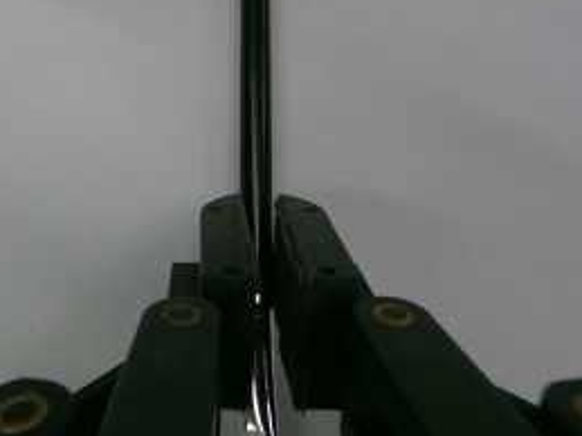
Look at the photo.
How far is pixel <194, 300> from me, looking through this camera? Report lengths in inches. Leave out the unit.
2.8

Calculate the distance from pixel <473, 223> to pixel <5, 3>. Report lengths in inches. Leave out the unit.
5.1

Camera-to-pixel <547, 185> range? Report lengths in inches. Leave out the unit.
5.0

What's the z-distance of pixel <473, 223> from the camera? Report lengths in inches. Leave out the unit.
4.8

